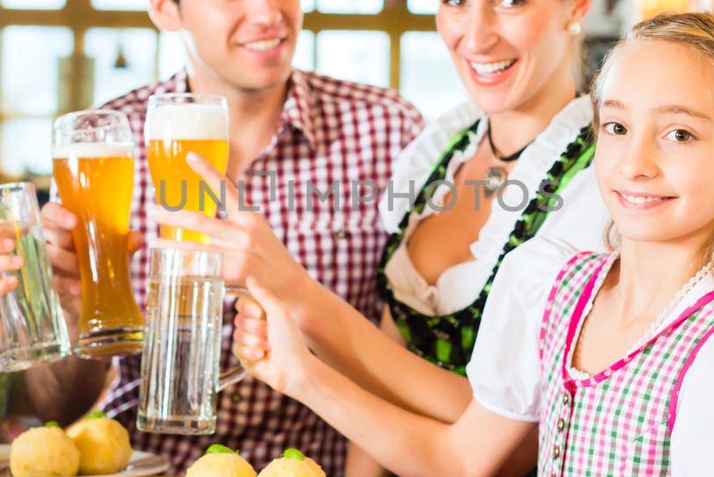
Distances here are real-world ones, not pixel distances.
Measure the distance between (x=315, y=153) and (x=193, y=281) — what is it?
2.38ft

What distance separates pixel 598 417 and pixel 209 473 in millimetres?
449

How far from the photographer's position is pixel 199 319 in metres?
1.64

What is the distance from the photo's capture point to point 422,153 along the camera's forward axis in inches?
87.4

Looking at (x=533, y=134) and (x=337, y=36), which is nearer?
(x=533, y=134)

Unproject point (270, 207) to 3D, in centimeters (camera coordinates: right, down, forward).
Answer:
(-15, -5, 230)

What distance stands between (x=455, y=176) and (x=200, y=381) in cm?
68

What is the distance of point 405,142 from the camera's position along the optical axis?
2.38 metres

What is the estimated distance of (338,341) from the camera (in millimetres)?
1849

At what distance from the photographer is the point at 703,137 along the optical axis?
1.44 metres

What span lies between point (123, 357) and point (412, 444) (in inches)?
27.4

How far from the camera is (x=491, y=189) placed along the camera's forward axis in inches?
81.8

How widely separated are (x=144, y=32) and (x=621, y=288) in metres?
8.65

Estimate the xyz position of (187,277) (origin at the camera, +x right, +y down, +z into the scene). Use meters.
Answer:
(-0.21, 0.05, 1.64)

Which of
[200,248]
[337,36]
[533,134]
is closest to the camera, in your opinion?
[200,248]

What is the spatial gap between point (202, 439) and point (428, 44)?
7827mm

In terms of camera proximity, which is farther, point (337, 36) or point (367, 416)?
point (337, 36)

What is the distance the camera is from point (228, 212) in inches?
66.9

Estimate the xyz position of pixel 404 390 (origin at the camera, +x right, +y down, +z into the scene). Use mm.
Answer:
(66, 212, 1875)

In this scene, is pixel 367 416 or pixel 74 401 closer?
pixel 367 416

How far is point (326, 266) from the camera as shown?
7.45 ft

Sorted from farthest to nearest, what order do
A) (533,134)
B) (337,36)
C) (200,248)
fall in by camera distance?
(337,36) → (533,134) → (200,248)

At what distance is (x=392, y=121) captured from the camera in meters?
2.37
